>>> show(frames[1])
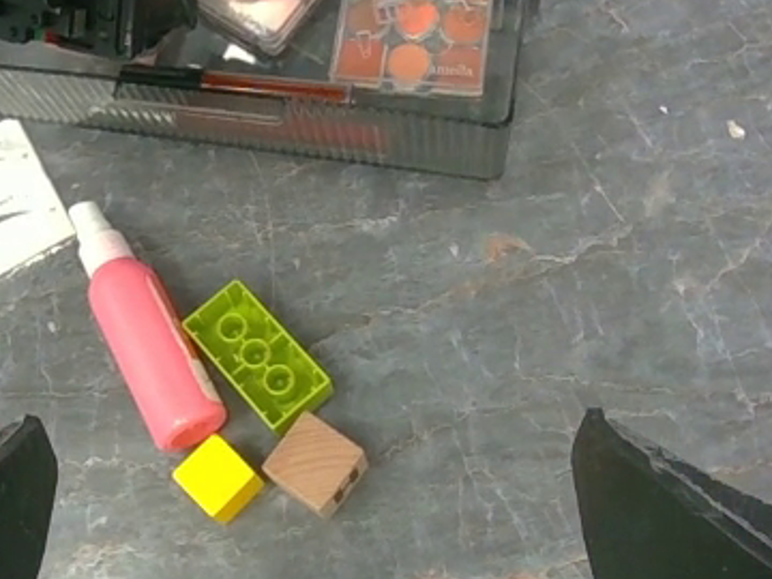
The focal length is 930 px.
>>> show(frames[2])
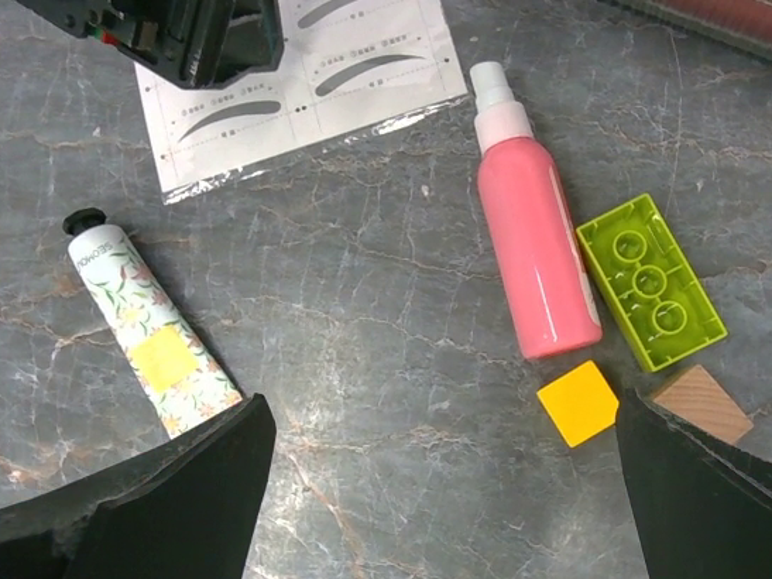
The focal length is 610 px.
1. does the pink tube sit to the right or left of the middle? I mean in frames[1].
left
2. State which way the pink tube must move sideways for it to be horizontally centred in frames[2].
left
